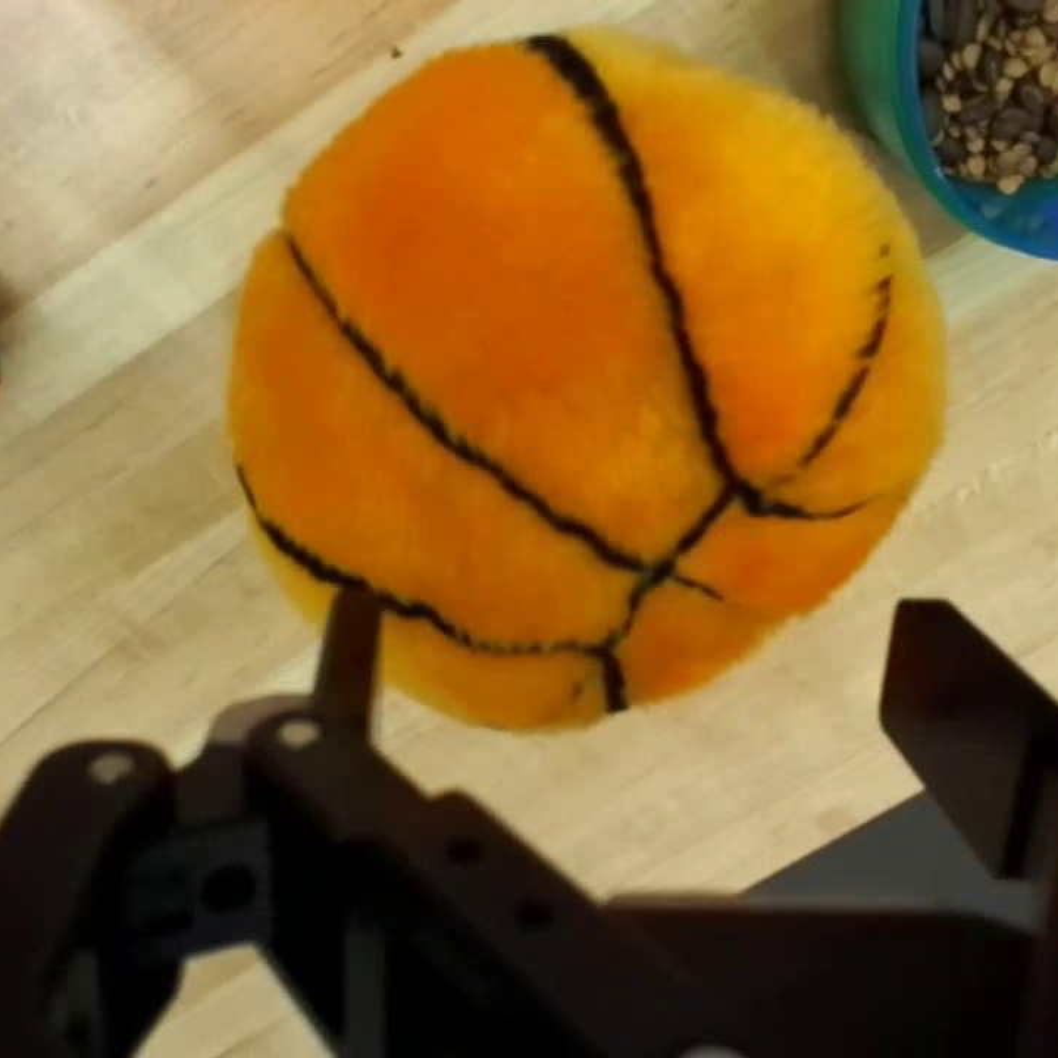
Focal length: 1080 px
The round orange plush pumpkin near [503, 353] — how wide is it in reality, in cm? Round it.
About 12 centimeters
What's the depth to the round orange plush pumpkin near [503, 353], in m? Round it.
About 0.16 meters
